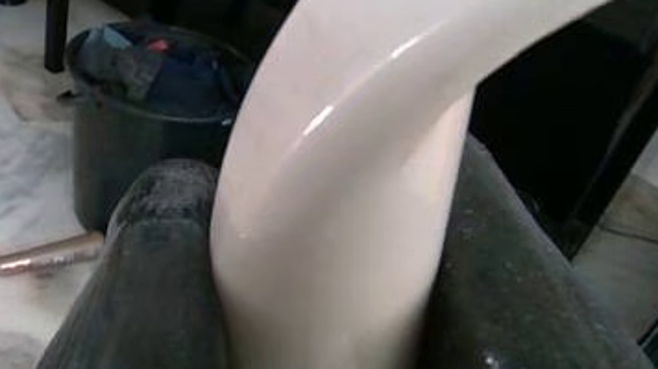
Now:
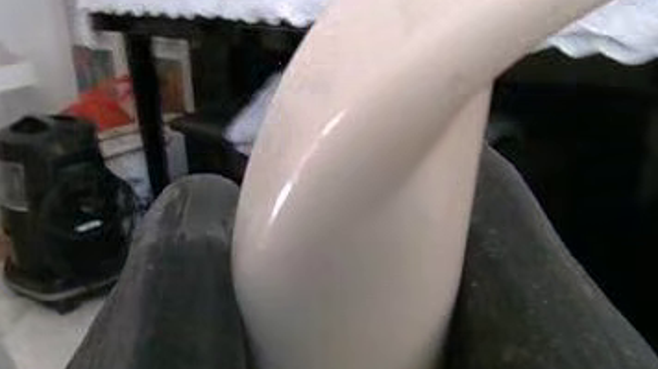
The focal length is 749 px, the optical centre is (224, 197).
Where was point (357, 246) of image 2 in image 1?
moved
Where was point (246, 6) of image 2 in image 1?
out of view
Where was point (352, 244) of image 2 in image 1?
moved
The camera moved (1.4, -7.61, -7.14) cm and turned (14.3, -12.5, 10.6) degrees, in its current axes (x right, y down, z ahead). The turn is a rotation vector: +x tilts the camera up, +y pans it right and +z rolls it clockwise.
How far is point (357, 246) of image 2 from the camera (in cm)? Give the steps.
In image 1: it moved, so can't triangulate
Estimated depth ≈ 6.0 cm
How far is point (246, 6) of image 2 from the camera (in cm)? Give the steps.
In image 1: out of view, so can't triangulate
Estimated depth ≈ 136.1 cm
